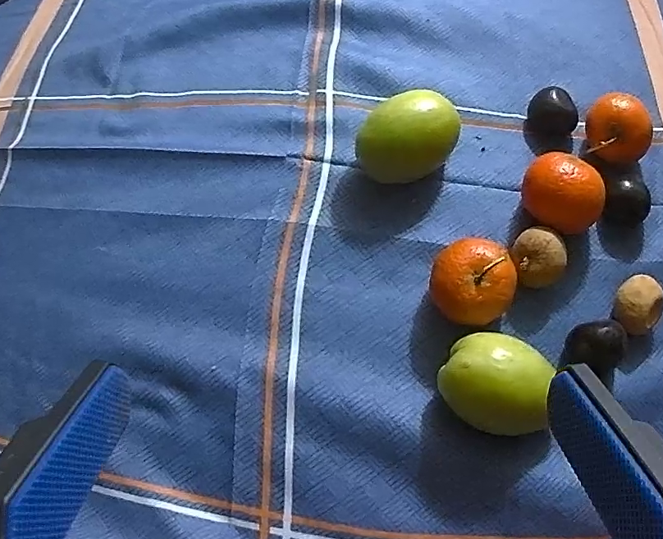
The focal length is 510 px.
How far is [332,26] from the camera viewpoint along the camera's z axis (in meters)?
0.271

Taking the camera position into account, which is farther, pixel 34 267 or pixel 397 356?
pixel 34 267

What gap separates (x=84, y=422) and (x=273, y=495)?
13.0 cm

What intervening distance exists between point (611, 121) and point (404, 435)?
0.175 meters

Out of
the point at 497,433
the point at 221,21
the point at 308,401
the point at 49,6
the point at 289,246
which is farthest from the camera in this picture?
the point at 49,6

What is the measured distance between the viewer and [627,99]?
0.208 metres

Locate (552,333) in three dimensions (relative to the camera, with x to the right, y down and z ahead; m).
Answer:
(0.100, 0.031, 0.212)

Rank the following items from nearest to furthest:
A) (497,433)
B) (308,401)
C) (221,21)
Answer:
(497,433) < (308,401) < (221,21)

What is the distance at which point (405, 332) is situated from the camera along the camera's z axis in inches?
8.63

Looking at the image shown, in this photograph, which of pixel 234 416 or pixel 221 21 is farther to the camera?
pixel 221 21

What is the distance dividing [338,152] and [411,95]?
4.9cm

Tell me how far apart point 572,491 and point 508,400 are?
0.201 ft

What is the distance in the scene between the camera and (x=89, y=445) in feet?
0.302

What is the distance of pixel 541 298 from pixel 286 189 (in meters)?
0.132

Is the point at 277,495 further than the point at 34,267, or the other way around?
the point at 34,267

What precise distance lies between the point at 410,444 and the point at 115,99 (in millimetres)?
249

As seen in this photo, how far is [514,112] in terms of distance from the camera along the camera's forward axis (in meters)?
0.247

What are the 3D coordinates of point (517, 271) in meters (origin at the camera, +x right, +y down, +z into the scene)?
(0.082, 0.002, 0.211)

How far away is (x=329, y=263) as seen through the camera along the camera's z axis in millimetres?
231

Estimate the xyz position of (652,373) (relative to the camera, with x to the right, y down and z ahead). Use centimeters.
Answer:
(15.0, 5.3, 19.9)

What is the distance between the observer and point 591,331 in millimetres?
192

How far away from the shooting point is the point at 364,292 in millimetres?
226

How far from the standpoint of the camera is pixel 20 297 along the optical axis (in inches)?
9.39
